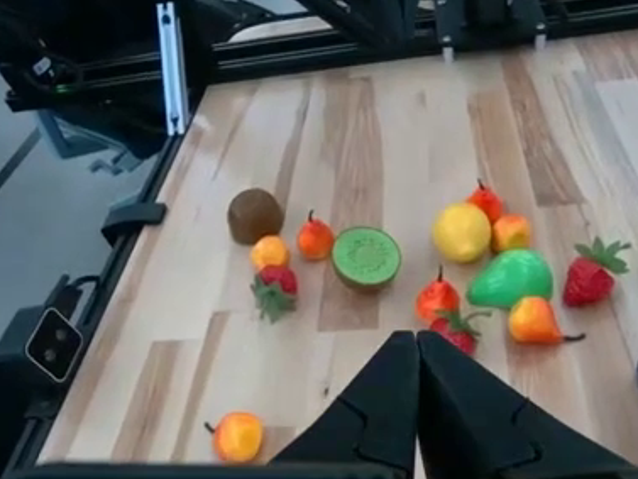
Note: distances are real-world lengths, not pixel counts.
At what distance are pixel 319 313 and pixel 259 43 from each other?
45.6 cm

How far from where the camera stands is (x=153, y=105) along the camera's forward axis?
2.480 feet

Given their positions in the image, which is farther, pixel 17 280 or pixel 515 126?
pixel 17 280

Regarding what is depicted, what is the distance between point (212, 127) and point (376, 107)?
192 millimetres

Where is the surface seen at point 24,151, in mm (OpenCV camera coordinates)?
(-1247, -372, 2453)

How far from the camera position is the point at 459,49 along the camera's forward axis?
2.149 feet

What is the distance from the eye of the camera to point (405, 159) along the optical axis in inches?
20.96

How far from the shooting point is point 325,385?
37.1 cm

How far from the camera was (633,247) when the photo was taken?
1.298ft

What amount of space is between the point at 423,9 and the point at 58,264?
152.2cm

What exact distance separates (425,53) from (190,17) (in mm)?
286

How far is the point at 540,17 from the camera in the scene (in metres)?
0.63

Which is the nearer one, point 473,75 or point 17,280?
point 473,75

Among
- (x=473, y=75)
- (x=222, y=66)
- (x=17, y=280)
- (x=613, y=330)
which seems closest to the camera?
(x=613, y=330)

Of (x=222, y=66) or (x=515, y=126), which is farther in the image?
(x=222, y=66)

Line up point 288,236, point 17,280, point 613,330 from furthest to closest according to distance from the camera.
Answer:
point 17,280 → point 288,236 → point 613,330

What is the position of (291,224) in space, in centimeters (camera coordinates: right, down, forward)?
(-2.3, -1.3, 50.0)

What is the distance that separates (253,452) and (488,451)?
0.30 metres

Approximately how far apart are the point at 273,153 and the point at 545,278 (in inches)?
12.60

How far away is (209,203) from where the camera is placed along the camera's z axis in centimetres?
54.7

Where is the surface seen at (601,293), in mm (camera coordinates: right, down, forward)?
(192, 37, 356)

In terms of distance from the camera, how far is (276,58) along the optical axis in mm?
709

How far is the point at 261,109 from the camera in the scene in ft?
2.17
